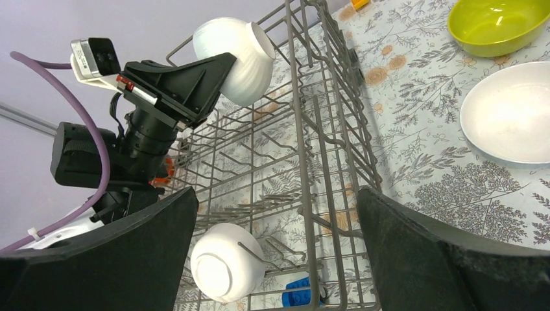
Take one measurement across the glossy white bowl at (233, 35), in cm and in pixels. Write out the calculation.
Real span ~ 10.3 cm
Edge pixels: (214, 19), (264, 93)
Span in the image = sqrt((264 - 214)**2 + (93 - 19)**2) = 89 px
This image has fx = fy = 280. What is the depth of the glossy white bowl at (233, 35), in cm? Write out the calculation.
Distance = focal length * real span / span in the image = 280 * 10.3 / 89 = 32.4 cm
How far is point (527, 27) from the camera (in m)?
0.366
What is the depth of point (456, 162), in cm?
35.8
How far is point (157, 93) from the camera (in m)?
0.313
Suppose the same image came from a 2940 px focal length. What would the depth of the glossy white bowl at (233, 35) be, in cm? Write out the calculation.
Distance = focal length * real span / span in the image = 2940 * 10.3 / 89 = 340.2 cm
